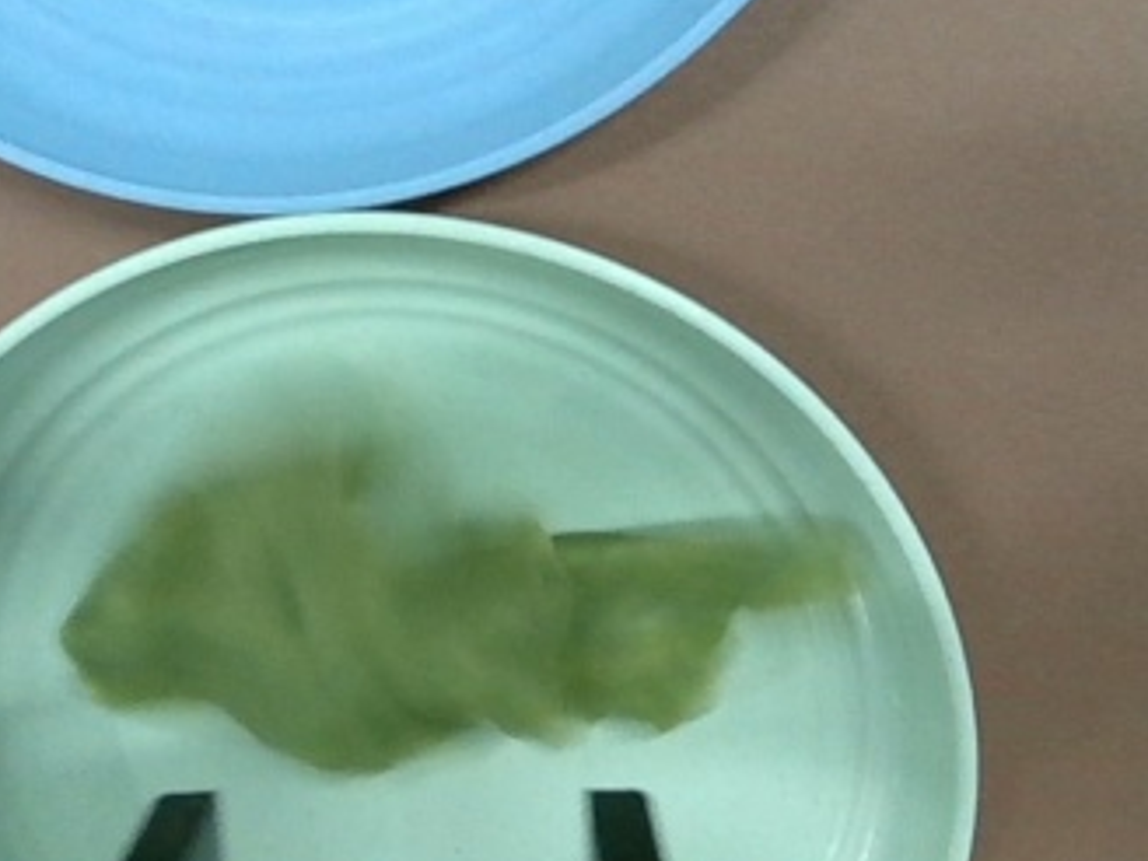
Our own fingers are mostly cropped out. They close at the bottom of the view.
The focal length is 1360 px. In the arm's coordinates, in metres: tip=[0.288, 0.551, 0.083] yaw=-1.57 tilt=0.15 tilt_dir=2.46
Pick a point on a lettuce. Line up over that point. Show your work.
Lettuce: at (414, 621)
Where the gripper would land: (461, 622)
Gap right in the image ~ -0.008 m
Gap up in the image ~ 0.000 m
Image right, in the arm's axes = (cos(yaw), sin(yaw)) = (cos(-1.57), sin(-1.57)) = (0.001, -1.000)
Image up, in the arm's axes = (-sin(yaw), cos(yaw)) = (1.000, 0.001)
Move = gap right * image right + gap up * image up = -0.008 * (0.001, -1.000) + 0.000 * (1.000, 0.001) = (0.000, 0.008) m
Goal = tip + move = (0.288, 0.551) + (0.000, 0.008) = (0.288, 0.559) m
Distance to move = sqrt(0.000**2 + 0.008**2) = 0.008 m
Lined up to begin with (within 0.02 m)? 0.008 < 0.02, so yes
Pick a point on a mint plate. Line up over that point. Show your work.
Mint plate: at (834, 806)
Where the gripper would land: (461, 622)
Gap right in the image ~ 0.064 m
Gap up in the image ~ -0.034 m
Image right, in the arm's axes = (cos(yaw), sin(yaw)) = (cos(-1.57), sin(-1.57)) = (0.001, -1.000)
Image up, in the arm's axes = (-sin(yaw), cos(yaw)) = (1.000, 0.001)
Move = gap right * image right + gap up * image up = 0.064 * (0.001, -1.000) + (-0.034) * (1.000, 0.001) = (-0.034, -0.064) m
Goal = tip + move = (0.288, 0.551) + (-0.034, -0.064) = (0.254, 0.487) m
Distance to move = sqrt((-0.034)**2 + (-0.064)**2) = 0.072 m
Lined up to begin with (within 0.02 m)? 0.072 >= 0.02, so no
